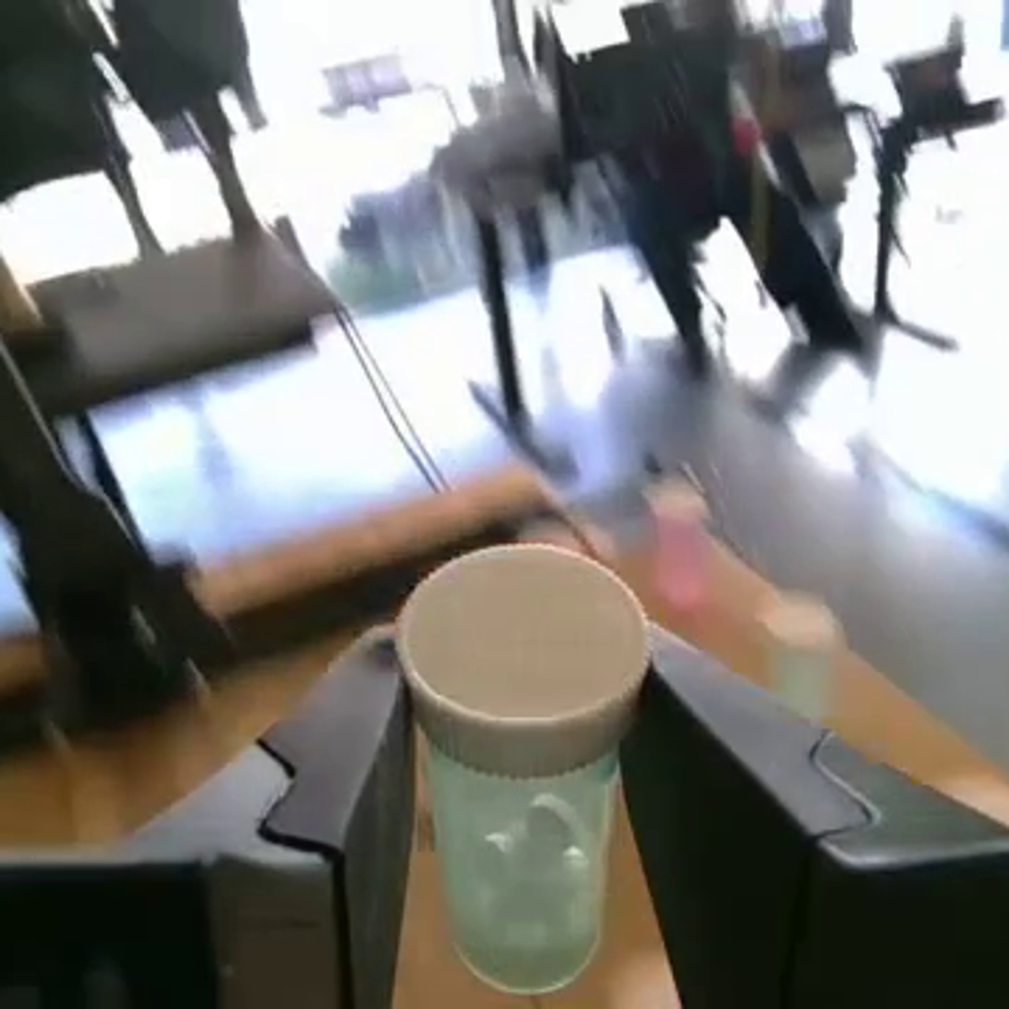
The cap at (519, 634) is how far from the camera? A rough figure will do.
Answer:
9 cm
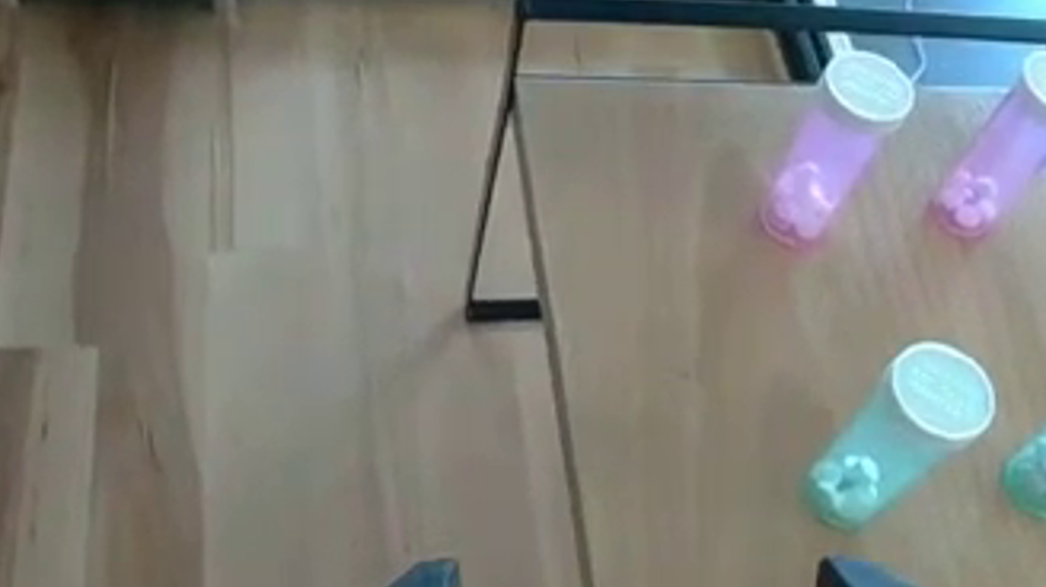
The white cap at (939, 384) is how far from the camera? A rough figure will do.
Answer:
25 cm
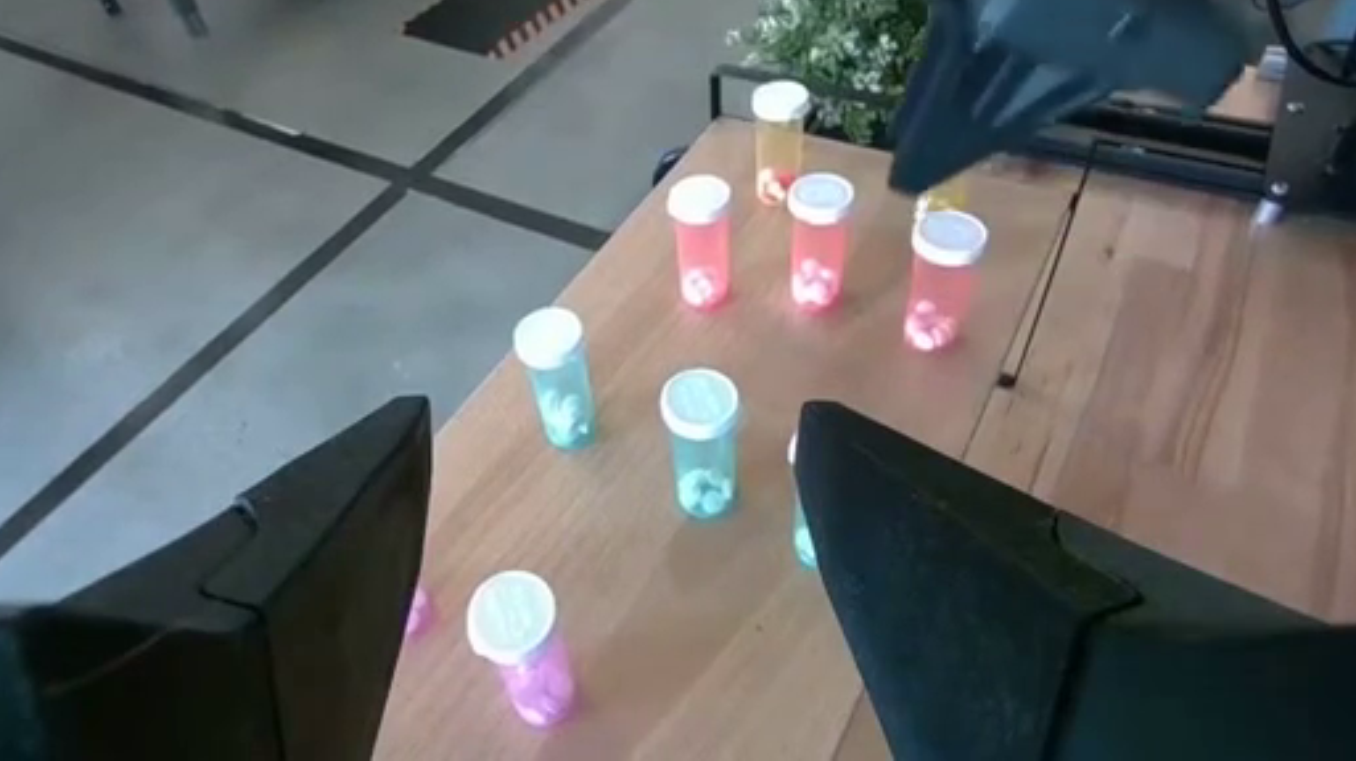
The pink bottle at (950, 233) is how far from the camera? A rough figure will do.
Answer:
34 cm
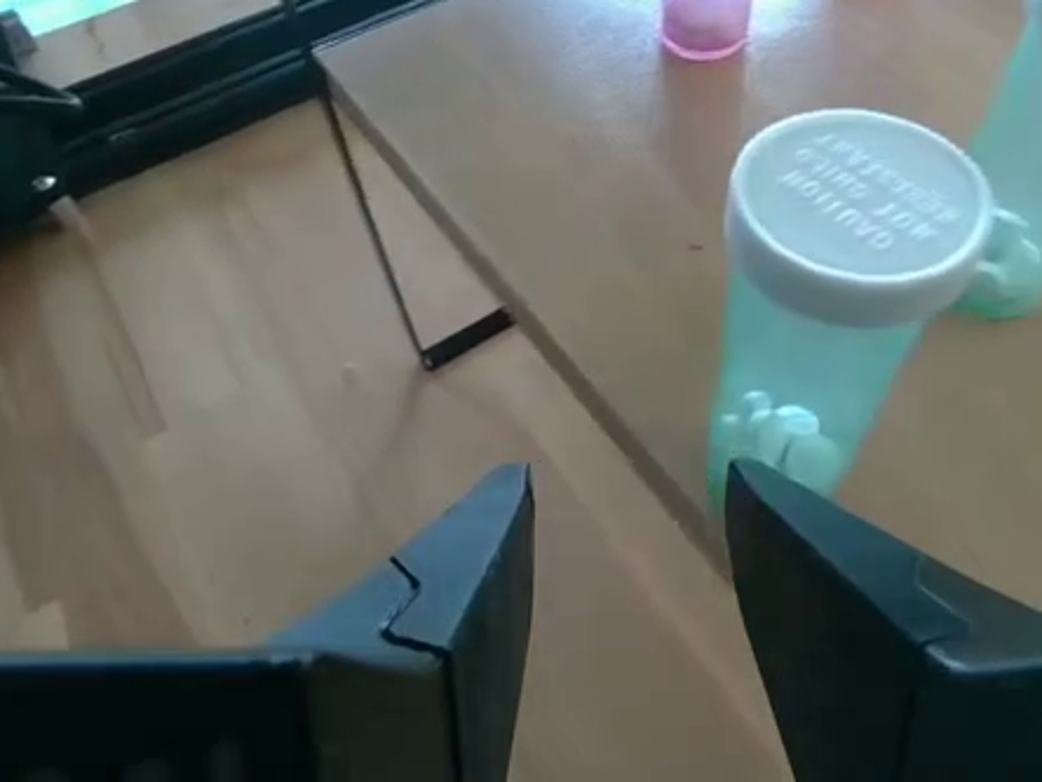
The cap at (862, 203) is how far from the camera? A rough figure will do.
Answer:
9 cm
